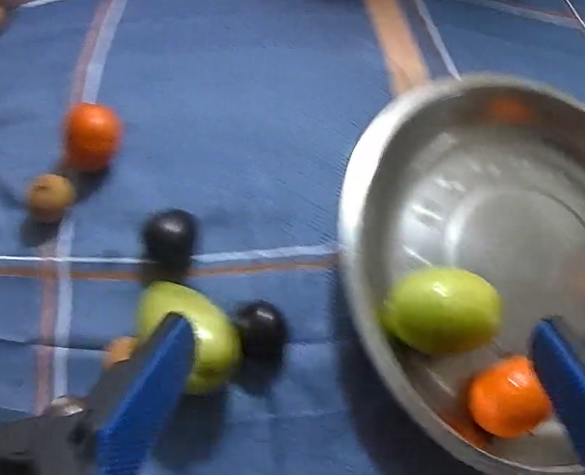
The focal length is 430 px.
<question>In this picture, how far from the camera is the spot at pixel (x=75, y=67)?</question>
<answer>24.4 cm.</answer>
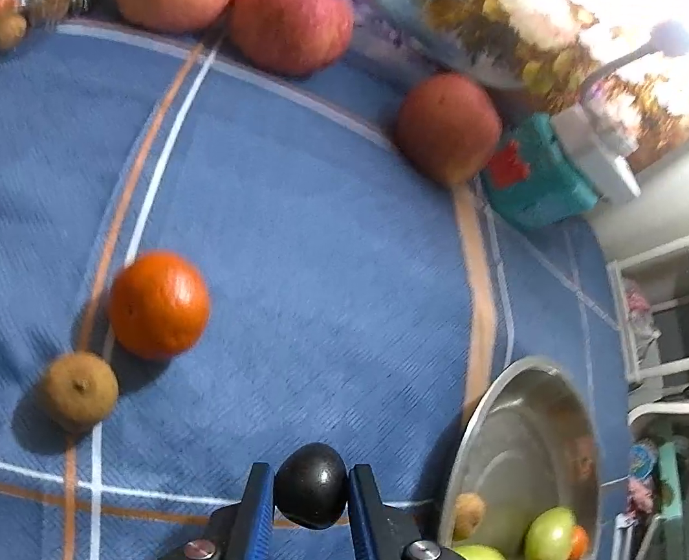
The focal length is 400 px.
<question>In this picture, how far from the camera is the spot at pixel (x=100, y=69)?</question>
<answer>15.8 cm.</answer>
